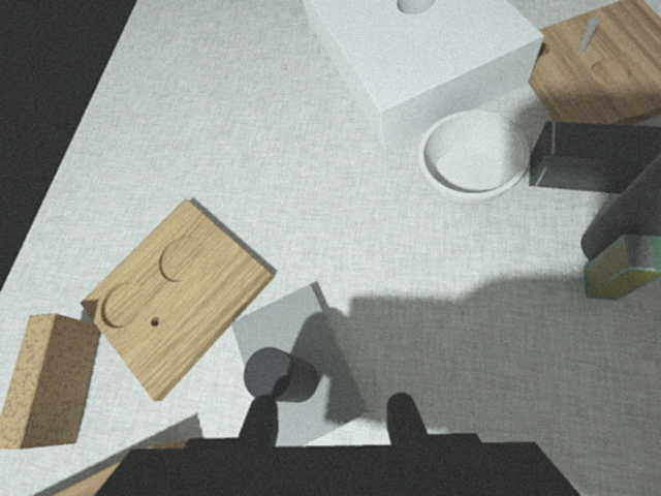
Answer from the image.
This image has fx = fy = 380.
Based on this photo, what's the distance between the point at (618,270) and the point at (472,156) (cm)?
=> 12
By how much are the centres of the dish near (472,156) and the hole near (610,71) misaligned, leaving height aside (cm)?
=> 12
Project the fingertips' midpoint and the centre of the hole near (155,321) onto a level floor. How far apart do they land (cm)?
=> 15
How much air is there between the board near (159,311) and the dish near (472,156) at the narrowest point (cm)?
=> 12
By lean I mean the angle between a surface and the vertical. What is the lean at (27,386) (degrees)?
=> 90
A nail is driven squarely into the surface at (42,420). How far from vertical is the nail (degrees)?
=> 90
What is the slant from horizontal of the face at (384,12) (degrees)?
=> 0
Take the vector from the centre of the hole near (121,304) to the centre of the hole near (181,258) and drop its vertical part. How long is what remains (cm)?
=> 5
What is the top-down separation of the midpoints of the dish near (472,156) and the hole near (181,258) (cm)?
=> 21
